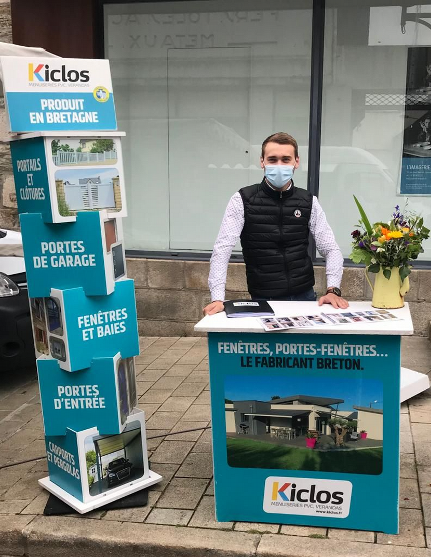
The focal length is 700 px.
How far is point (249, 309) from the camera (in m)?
3.699
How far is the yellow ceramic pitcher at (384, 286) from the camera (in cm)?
372.9
